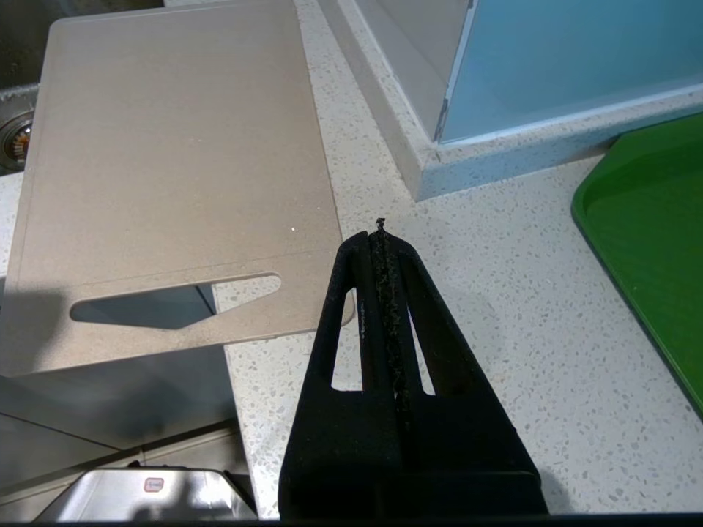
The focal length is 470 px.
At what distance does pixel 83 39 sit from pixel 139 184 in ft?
0.655

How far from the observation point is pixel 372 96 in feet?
1.253

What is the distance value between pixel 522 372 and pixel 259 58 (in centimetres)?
34.9

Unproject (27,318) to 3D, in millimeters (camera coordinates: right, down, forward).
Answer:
(-228, 39, 319)

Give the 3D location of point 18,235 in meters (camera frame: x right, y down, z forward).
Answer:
(-0.256, -0.022, 0.349)

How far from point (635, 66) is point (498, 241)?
5.86 inches

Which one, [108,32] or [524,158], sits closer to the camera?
[524,158]

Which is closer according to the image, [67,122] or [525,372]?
[525,372]

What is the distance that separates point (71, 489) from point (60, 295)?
688 mm

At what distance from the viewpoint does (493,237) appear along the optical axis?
1.164 ft

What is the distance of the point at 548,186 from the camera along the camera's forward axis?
378 mm

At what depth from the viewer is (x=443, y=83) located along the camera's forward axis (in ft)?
0.966

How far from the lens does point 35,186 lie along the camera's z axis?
1.212ft

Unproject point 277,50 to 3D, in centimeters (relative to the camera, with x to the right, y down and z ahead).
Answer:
(-6.9, -20.0, 43.9)

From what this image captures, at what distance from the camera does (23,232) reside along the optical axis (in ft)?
1.150

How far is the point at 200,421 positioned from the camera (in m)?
0.947

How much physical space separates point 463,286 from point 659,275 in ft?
0.471

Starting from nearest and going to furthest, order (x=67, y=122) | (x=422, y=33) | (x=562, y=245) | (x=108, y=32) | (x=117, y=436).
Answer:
(x=422, y=33) < (x=562, y=245) < (x=67, y=122) < (x=108, y=32) < (x=117, y=436)

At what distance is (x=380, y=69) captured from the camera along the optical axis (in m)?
0.362

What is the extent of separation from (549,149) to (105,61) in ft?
1.330

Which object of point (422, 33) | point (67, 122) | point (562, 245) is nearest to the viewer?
point (422, 33)

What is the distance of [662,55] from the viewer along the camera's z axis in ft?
1.075
